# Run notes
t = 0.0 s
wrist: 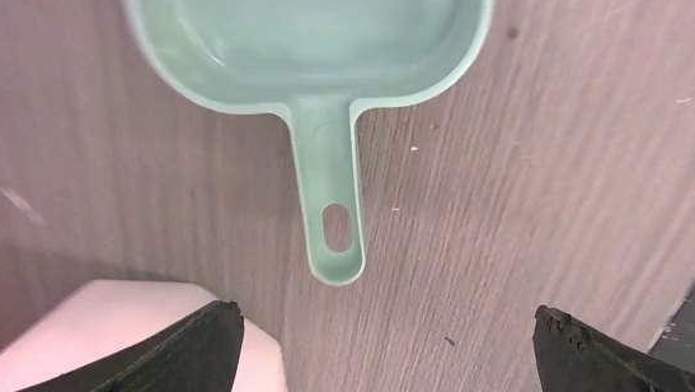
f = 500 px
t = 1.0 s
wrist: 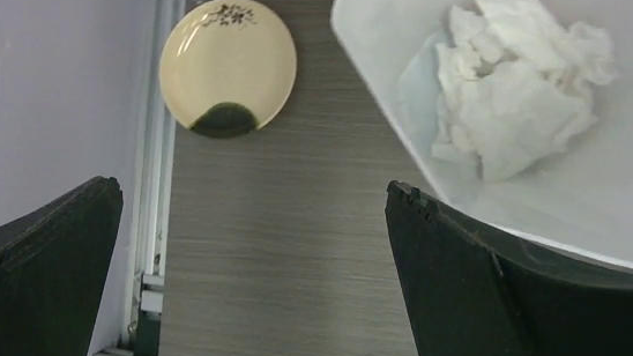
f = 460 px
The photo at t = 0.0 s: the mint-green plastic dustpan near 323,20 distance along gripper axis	12.9 centimetres
